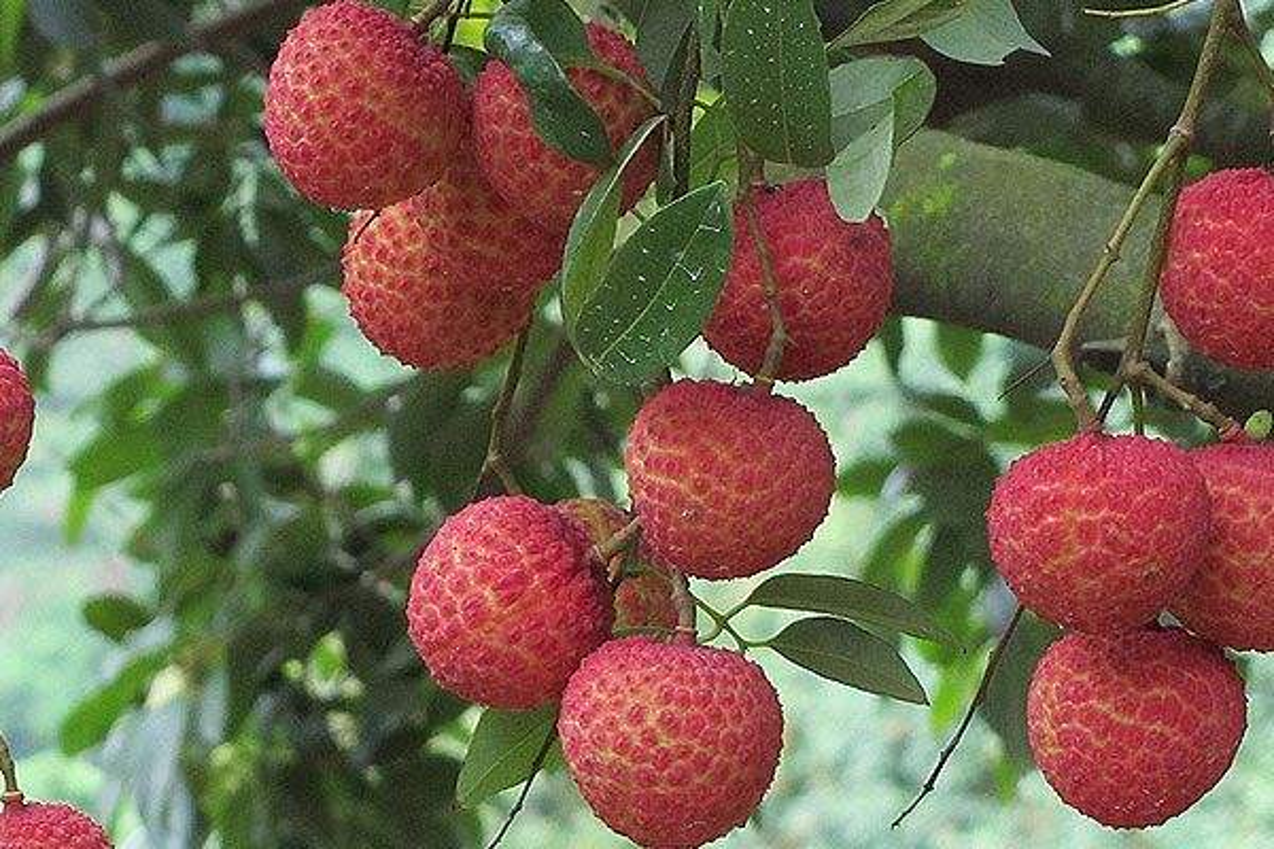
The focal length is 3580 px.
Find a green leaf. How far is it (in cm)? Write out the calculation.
Pixel: (597, 228)
Edge pixels: (567, 325), (657, 115)
Apparent size = sqrt((657 - 567)^2 + (325 - 115)^2) = 228 px
True size ≈ 3.4 cm
Depth = focal length * true size / apparent size = 3580 * 3.4 / 228 = 53.4 cm
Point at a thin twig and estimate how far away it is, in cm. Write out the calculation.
Pixel: (967, 716)
Edge pixels: (897, 826), (1020, 605)
Apparent size = sqrt((1020 - 897)^2 + (826 - 605)^2) = 253 px
True size ≈ 4.3 cm
Depth = focal length * true size / apparent size = 3580 * 4.3 / 253 = 60.8 cm
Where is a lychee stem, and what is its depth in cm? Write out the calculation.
Pixel: (765, 272)
Edge pixels: (742, 145), (773, 383)
Apparent size = sqrt((773 - 742)^2 + (383 - 145)^2) = 240 px
True size ≈ 3.7 cm
Depth = focal length * true size / apparent size = 3580 * 3.7 / 240 = 55.2 cm
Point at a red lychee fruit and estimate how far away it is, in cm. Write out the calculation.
Pixel: (1098, 529)
Edge pixels: (992, 550), (1209, 508)
Apparent size = sqrt((1209 - 992)^2 + (550 - 508)^2) = 221 px
True size ≈ 3.3 cm
Depth = focal length * true size / apparent size = 3580 * 3.3 / 221 = 53.5 cm
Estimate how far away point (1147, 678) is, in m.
0.566
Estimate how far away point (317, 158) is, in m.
0.564
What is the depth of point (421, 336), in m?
0.594
